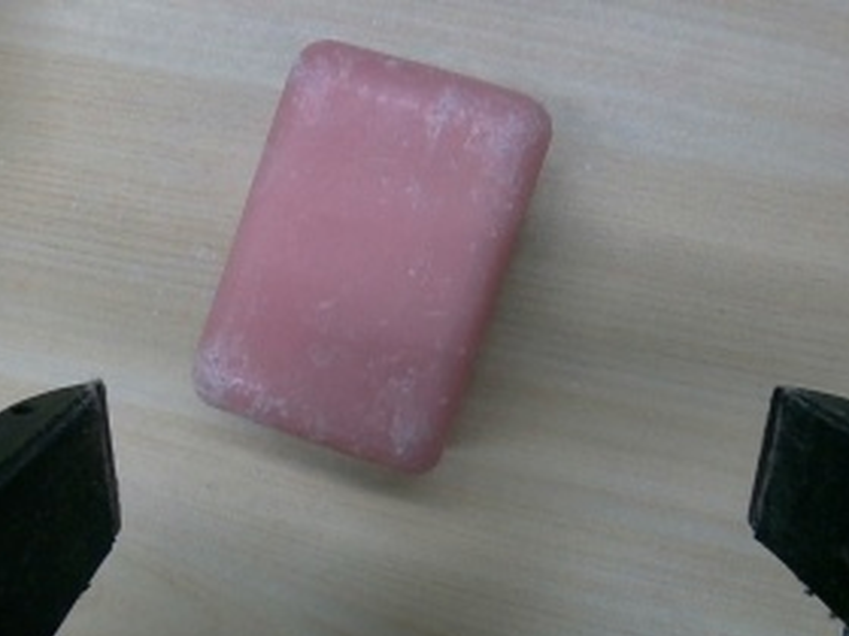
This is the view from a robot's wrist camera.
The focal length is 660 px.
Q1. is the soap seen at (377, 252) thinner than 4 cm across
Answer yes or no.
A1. no

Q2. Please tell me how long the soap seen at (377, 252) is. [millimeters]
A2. 76 mm

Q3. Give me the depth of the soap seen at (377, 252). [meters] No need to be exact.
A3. 0.13 m

